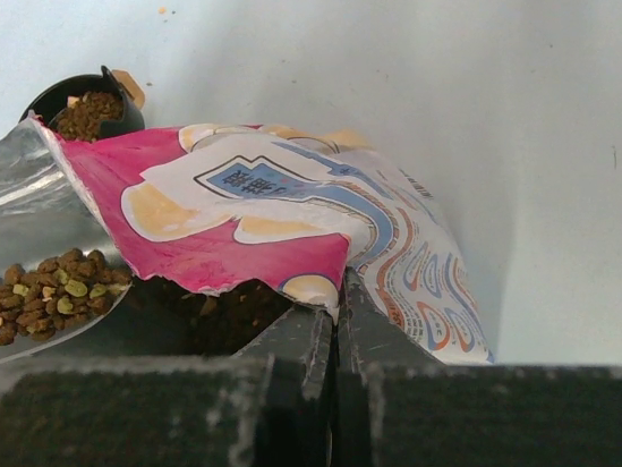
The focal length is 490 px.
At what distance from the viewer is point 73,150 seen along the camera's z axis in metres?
0.179

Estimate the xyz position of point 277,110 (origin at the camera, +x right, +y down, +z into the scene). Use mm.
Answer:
(-37, -136, 540)

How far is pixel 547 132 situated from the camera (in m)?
0.459

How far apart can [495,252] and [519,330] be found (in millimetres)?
71

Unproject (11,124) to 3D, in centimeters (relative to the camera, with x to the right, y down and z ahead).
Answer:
(-37.0, -13.6, 61.8)

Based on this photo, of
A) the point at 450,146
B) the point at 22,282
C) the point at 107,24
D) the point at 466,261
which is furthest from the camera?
the point at 107,24

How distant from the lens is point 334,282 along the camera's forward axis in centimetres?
12.2

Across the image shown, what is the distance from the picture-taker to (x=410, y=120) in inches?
19.63

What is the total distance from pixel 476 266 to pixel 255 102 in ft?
0.991

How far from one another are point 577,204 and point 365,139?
21.0 centimetres

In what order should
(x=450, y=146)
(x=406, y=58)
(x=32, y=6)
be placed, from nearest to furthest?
(x=450, y=146) < (x=406, y=58) < (x=32, y=6)

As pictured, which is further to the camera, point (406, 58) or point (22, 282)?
point (406, 58)

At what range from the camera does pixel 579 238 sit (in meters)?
0.413

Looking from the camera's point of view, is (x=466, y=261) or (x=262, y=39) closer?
(x=466, y=261)

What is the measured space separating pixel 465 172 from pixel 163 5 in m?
0.466

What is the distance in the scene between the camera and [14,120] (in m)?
0.621

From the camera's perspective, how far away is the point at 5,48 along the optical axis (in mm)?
684

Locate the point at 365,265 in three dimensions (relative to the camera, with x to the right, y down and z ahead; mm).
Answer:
(17, 10, 153)

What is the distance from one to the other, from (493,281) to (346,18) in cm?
35.8

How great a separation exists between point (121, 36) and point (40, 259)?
525 mm

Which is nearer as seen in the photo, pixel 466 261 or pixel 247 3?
pixel 466 261

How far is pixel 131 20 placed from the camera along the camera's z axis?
0.654 m

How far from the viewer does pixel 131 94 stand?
0.567 meters
